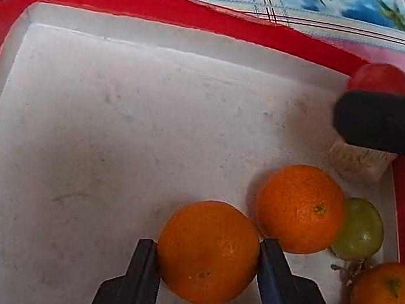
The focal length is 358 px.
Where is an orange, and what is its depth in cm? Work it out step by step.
Position in the image: (206, 251)
Opposite edges: (157, 253), (259, 253)
Size in pixels = 259 − 157 = 102 px
Physical size ≈ 3.3 cm
Distance from the camera = focal length × physical size / size in pixels = 358 × 3.3 / 102 = 11.6 cm
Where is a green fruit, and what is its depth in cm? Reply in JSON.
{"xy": [358, 238], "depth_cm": 13.7}
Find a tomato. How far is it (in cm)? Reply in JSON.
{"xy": [380, 77], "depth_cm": 11.8}
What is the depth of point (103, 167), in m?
0.136
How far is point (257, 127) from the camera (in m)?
0.163
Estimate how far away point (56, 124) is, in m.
0.135
